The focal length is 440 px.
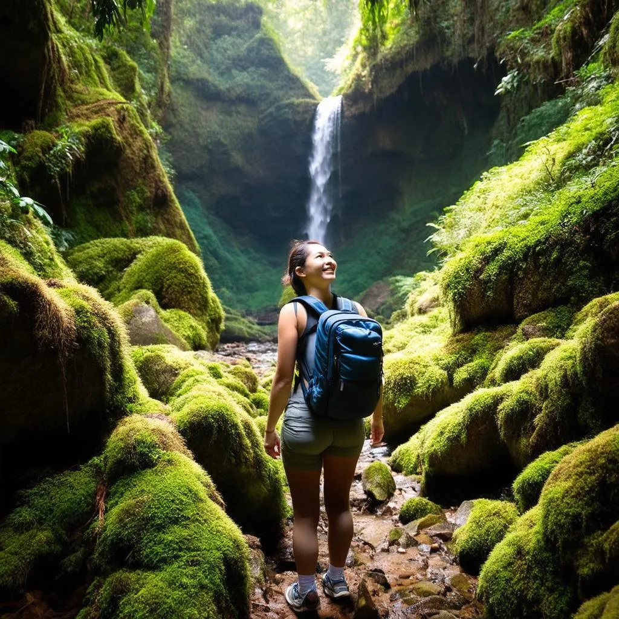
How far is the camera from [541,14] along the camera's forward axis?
10.5 m

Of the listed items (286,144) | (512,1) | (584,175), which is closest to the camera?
(584,175)

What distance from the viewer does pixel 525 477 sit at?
2.53 meters

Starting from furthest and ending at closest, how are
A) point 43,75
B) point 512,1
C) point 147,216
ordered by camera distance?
point 512,1 > point 147,216 > point 43,75

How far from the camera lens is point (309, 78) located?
3750 cm

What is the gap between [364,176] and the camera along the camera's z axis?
2552cm

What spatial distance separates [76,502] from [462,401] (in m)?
3.11

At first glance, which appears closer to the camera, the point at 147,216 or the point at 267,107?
the point at 147,216

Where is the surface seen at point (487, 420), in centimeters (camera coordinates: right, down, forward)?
(142, 88, 350)

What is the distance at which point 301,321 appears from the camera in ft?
8.32

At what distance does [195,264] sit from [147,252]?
2.60 ft

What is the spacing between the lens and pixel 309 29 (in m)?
36.8

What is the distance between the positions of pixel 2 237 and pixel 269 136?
25739 mm

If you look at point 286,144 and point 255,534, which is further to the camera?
point 286,144

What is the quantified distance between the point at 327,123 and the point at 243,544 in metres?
25.1

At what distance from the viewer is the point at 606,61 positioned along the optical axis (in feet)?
18.7

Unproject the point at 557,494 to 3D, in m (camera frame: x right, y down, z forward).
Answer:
(1.09, 0.81, 1.94)

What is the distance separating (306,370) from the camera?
2480mm

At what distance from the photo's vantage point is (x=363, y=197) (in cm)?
2630

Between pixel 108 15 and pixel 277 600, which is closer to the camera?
pixel 277 600

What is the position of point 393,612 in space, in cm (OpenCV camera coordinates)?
(45, 164, 238)

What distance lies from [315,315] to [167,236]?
7.51 meters

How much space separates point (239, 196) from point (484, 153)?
48.7 feet
